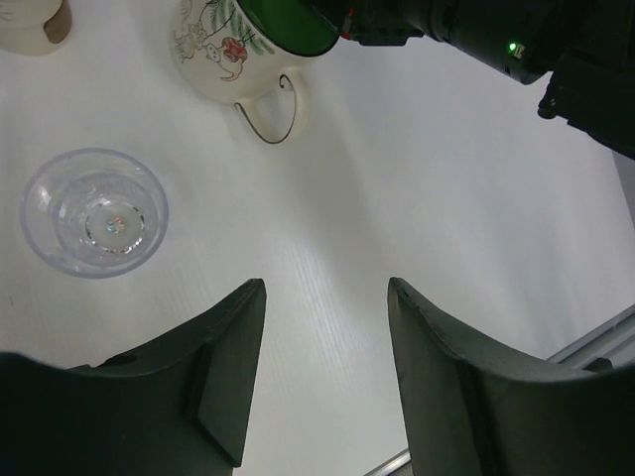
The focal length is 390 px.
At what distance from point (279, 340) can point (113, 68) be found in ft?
0.935

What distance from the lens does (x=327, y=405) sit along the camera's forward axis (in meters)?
0.381

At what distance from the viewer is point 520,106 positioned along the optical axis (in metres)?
0.508

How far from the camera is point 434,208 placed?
44.4 centimetres

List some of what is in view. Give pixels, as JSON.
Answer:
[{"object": "clear glass", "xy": [94, 210]}]

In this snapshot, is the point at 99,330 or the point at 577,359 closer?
the point at 99,330

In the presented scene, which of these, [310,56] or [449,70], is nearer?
[310,56]

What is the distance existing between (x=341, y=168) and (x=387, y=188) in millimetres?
57

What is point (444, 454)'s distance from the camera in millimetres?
79

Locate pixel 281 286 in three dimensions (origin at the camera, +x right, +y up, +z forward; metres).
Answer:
(-0.040, -0.046, 0.374)

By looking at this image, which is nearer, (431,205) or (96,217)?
(96,217)

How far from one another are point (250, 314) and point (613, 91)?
7.32 inches

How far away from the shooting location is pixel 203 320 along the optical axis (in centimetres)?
10.2

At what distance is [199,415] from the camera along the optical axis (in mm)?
77

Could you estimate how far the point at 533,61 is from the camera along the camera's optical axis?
20.4 cm

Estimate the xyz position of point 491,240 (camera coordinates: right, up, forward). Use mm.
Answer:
(207, -2, 472)

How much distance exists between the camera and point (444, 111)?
46.0cm

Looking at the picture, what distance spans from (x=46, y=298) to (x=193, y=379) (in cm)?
30.2
